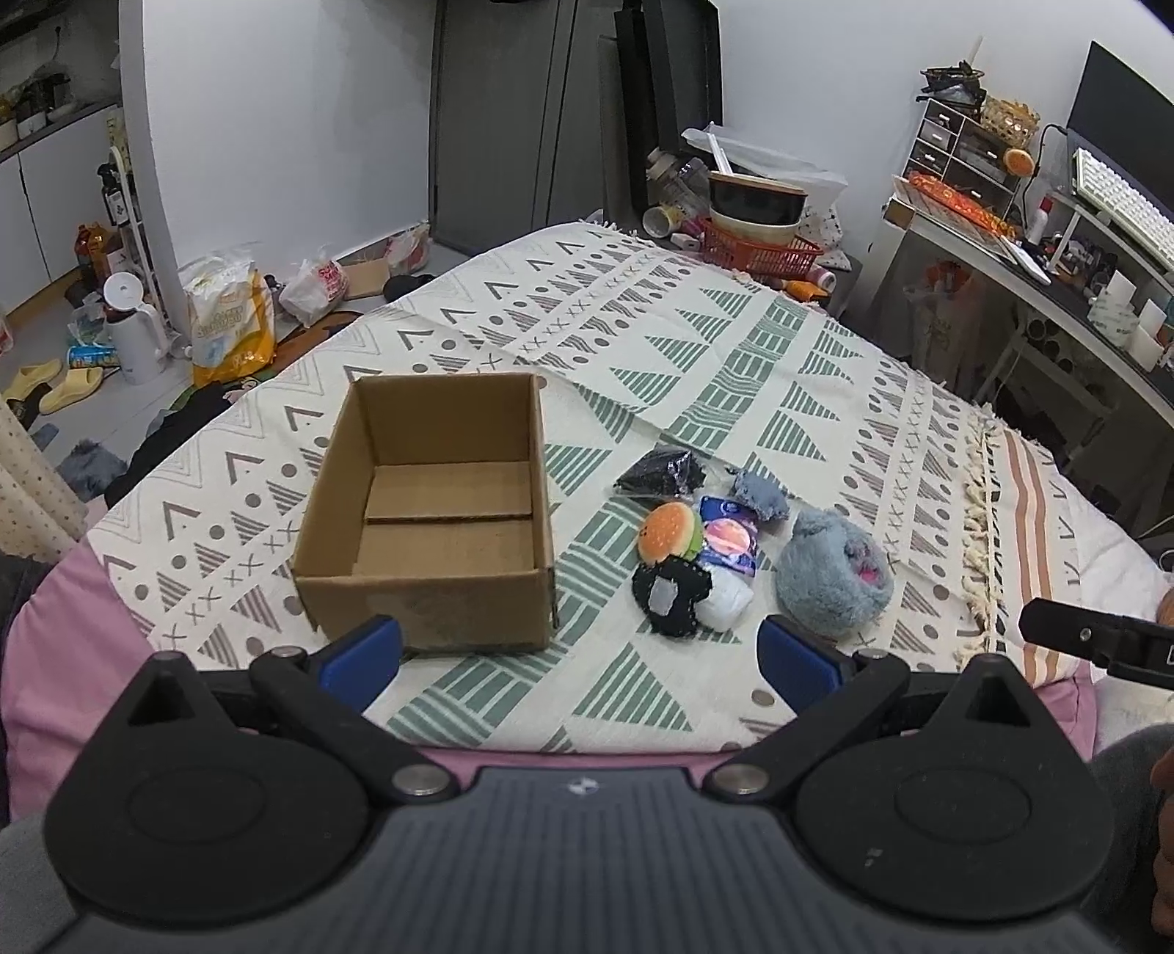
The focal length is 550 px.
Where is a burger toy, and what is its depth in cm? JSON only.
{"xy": [668, 530], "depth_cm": 40.1}
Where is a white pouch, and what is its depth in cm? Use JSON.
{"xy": [727, 597], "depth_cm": 37.4}
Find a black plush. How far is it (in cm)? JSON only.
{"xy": [671, 592], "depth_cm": 36.4}
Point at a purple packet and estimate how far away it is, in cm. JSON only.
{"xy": [727, 541], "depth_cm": 41.6}
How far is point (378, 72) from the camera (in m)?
1.150
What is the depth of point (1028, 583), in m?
0.437
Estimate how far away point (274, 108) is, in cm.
96.7
